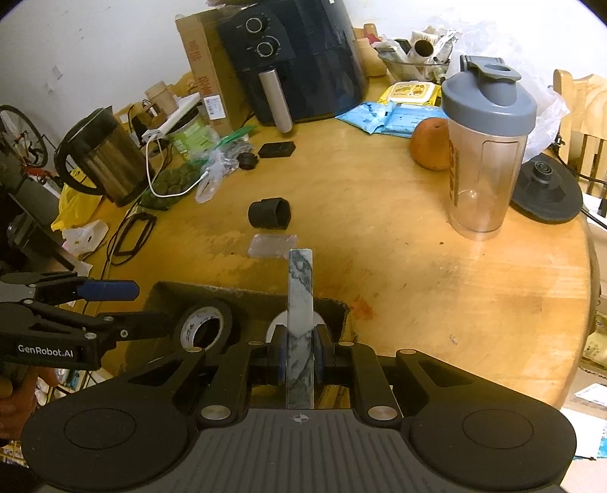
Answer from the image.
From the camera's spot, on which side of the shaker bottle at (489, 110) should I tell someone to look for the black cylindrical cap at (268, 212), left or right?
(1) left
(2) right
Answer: 1
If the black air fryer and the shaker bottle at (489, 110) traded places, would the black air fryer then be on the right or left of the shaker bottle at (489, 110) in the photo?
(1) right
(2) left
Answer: 1
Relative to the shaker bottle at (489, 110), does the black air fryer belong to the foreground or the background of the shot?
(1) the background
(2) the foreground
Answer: 1
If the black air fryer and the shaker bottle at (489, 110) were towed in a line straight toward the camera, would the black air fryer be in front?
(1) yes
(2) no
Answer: 2
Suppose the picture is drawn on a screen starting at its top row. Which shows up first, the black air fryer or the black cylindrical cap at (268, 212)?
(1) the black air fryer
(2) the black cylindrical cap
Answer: 1
